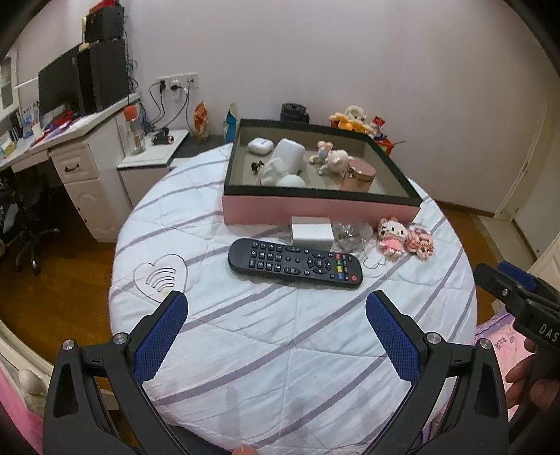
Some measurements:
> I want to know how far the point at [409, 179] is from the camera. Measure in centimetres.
40.9
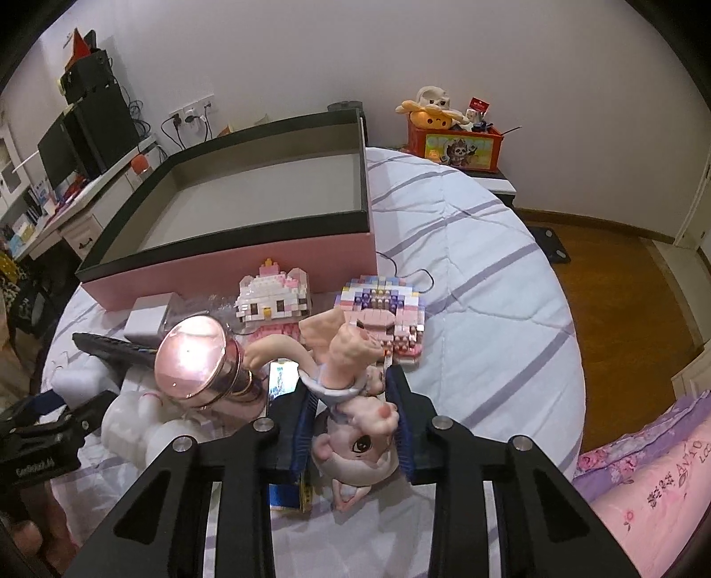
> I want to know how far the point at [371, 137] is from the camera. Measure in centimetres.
97.2
